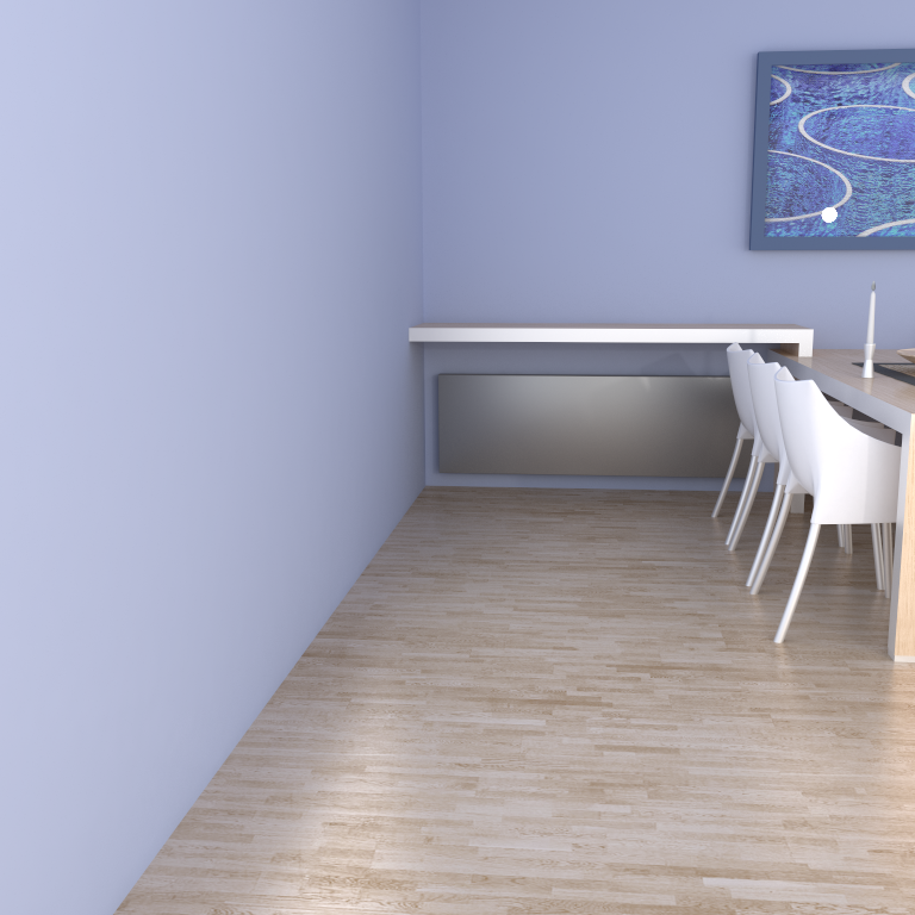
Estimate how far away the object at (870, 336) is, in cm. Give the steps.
Endpoints: (873, 283), (866, 378)
Real size ≈ 34.4 cm
Apparent size = √((873 − 866)² + (378 − 283)²) = 95 px
Focal length ≈ 1060 px
Depth = focal length × real size / apparent size = 1060 × 34.4 / 95 = 383.8 cm
